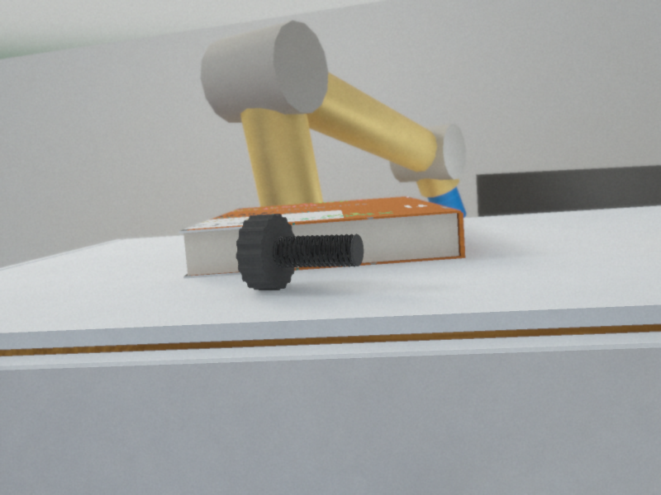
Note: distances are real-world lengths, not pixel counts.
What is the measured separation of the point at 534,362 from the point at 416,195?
3850 millimetres

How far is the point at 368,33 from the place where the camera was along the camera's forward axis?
3906mm

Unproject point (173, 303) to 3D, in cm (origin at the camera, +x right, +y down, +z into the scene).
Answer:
(-5.6, 2.0, 22.0)

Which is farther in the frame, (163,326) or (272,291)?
(272,291)

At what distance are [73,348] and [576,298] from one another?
33.6cm

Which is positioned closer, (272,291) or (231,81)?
(272,291)

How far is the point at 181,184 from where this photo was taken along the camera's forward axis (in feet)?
14.491

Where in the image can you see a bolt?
(282, 252)

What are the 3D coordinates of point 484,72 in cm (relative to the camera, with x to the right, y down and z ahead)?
(94.2, -107.3, 374.5)

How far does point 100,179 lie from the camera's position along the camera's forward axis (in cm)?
459.8

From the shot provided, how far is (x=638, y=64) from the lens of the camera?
351.0 cm

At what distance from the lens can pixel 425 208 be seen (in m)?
0.305

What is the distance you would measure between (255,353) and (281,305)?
0.099ft

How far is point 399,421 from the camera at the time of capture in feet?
0.550

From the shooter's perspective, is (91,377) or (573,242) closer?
(91,377)

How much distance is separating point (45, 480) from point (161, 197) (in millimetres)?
4465

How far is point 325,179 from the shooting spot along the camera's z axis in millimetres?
4113

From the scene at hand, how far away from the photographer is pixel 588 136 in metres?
3.632
